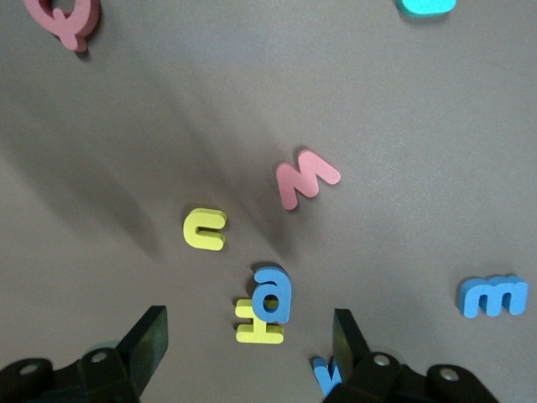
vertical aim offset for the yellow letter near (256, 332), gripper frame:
down 26 mm
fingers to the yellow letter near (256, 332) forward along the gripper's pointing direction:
47 mm
